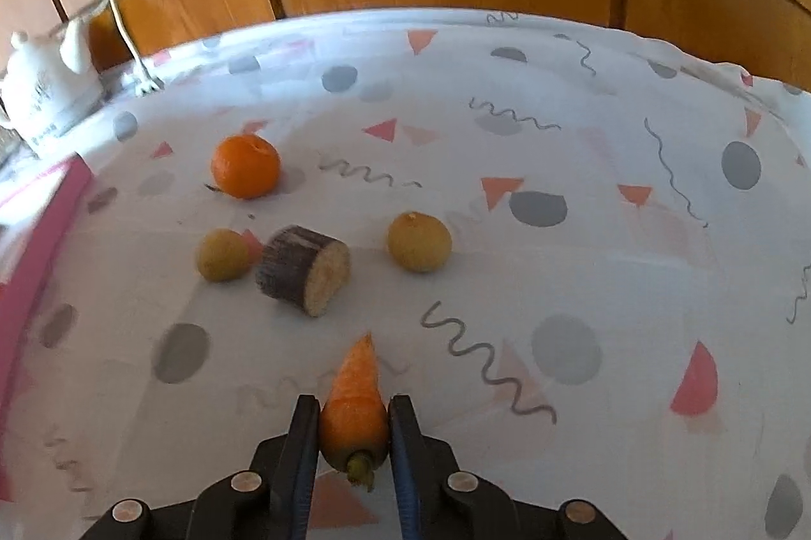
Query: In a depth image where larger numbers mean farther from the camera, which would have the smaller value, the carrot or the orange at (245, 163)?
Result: the carrot
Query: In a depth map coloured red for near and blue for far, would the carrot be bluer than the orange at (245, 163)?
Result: no
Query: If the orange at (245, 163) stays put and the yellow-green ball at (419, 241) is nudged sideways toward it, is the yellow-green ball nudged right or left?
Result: left
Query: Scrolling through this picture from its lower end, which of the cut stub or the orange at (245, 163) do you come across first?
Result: the cut stub
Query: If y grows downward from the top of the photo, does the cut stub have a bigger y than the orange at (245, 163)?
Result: yes
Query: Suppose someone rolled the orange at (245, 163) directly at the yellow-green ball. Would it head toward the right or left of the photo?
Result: right
